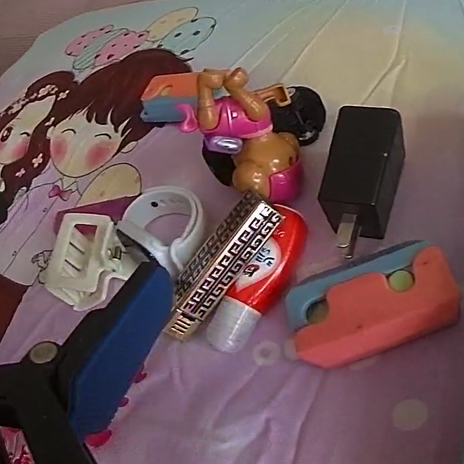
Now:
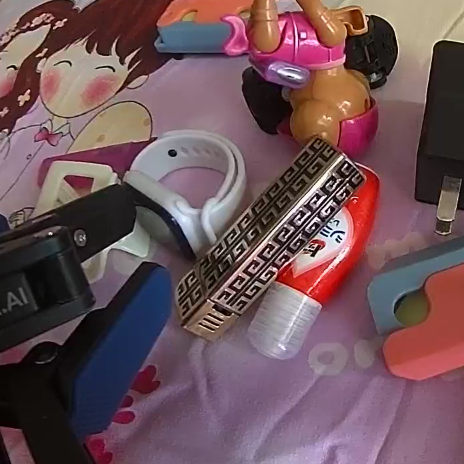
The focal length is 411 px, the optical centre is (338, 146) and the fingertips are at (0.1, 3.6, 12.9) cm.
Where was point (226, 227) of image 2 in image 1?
[190, 257]
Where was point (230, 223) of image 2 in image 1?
[193, 254]
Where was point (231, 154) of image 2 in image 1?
[193, 203]
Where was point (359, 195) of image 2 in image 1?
[284, 229]
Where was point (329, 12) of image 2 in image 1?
[253, 94]
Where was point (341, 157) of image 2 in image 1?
[261, 203]
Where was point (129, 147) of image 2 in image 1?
[123, 200]
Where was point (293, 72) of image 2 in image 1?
[230, 142]
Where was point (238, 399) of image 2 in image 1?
[201, 384]
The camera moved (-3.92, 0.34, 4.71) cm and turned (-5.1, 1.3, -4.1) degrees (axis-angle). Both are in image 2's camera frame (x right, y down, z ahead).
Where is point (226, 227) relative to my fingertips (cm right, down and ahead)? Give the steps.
In image 1: (190, 257)
Lens distortion: too large to triangulate
Depth by eye ≈ 14.0 cm
Right of the camera ≈ -4.0 cm
Down from the camera ≈ 2.9 cm
Offset = (right, down, depth) - fingertips = (-4.0, 2.9, 14.0) - (0.1, 3.6, 12.9) = (-4.1, -0.7, 1.1) cm
If I closed now, would that point be between the fingertips? maybe
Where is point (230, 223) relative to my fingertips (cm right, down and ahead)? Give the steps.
In image 1: (193, 254)
Lens distortion: too large to triangulate
Depth by eye ≈ 14.1 cm
Right of the camera ≈ -3.9 cm
Down from the camera ≈ 2.7 cm
Offset = (right, down, depth) - fingertips = (-3.9, 2.7, 14.1) - (0.1, 3.6, 12.9) = (-4.0, -0.9, 1.2) cm
If I closed now, would that point be between the fingertips? maybe
